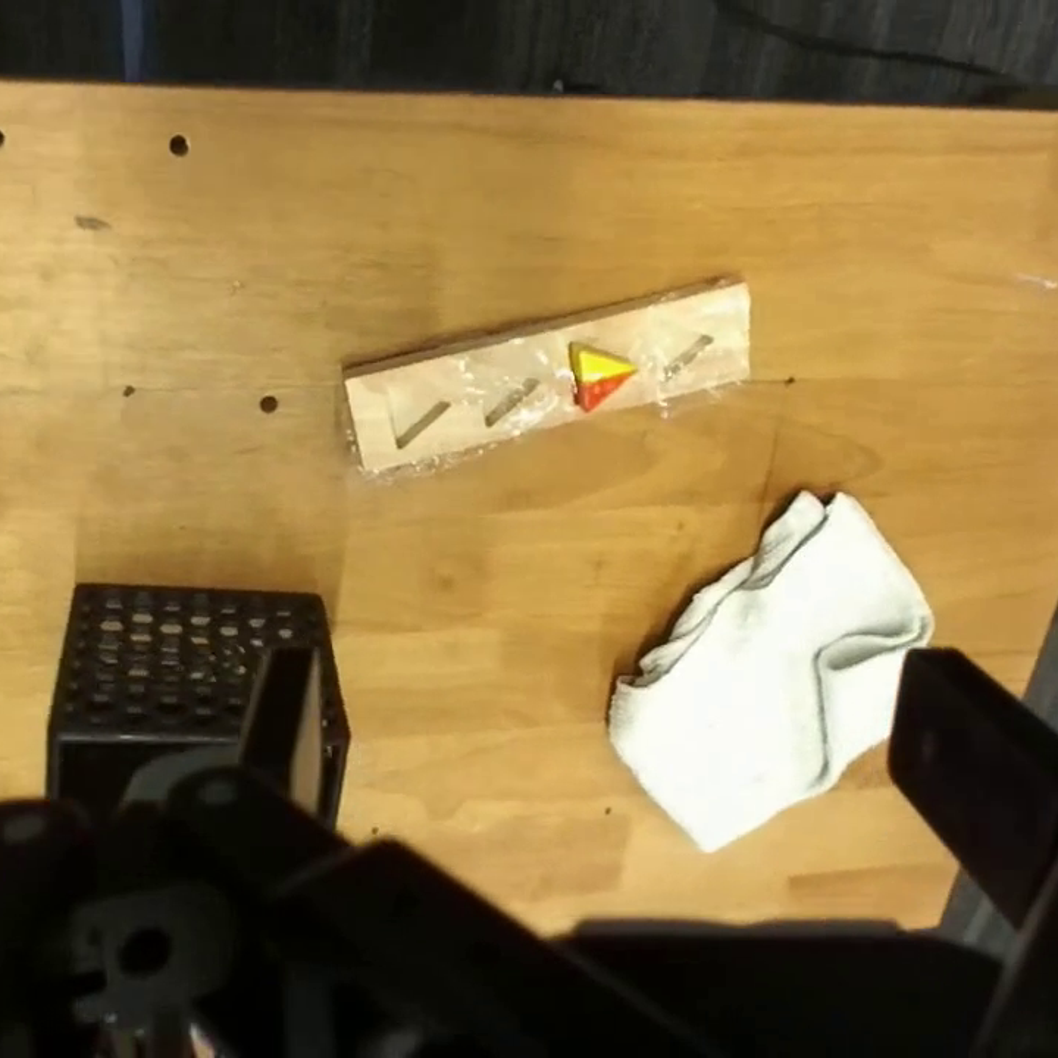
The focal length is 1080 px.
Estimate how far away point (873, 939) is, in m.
0.095
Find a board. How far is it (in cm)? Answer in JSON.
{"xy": [548, 371], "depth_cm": 55.4}
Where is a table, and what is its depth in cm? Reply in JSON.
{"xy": [478, 572], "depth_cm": 62.4}
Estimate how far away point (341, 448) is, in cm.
57.3
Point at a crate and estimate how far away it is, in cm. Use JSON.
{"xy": [188, 663], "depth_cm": 52.3}
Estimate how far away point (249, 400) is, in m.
0.552
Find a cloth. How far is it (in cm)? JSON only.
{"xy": [770, 714], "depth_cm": 69.5}
